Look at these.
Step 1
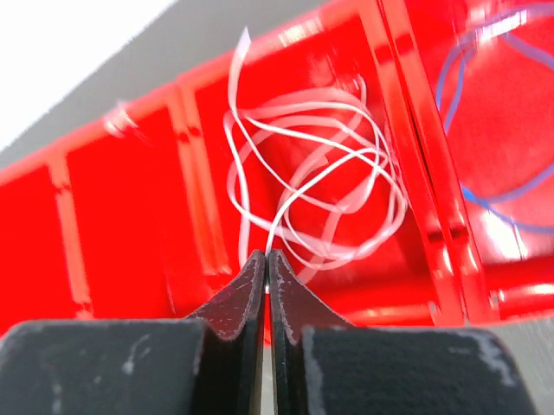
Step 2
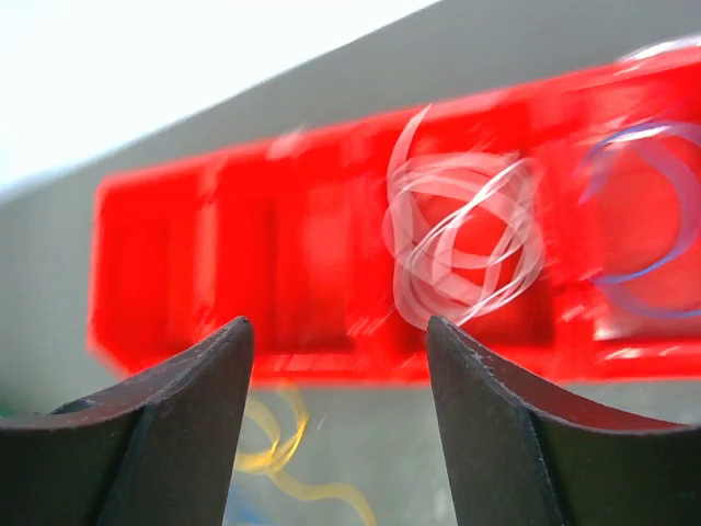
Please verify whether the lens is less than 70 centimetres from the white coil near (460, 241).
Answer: yes
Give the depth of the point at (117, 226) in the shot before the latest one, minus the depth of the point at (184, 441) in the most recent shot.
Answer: 19.0 centimetres
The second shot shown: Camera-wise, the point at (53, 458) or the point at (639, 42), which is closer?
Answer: the point at (53, 458)
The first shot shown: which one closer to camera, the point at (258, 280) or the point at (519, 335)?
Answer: the point at (258, 280)
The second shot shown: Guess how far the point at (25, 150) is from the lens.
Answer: approx. 51.7 centimetres
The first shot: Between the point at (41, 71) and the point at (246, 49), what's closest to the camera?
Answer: the point at (246, 49)
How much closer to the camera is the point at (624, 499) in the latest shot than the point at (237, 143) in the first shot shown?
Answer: 17.7 centimetres
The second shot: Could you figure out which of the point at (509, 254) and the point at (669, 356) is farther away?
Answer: the point at (509, 254)
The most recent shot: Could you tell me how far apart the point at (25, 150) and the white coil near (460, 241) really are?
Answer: approx. 53.0 centimetres
